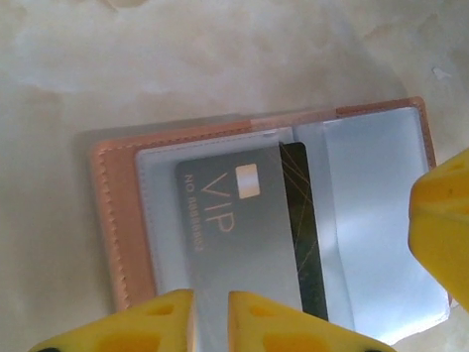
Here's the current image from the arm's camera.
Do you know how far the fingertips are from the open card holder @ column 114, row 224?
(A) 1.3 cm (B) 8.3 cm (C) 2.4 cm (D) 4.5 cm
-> (D)
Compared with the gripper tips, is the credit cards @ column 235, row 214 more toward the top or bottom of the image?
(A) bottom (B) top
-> (B)
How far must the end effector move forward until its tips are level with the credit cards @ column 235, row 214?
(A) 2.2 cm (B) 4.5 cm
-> (B)
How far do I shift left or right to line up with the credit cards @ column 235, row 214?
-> Right by 0.8 cm.
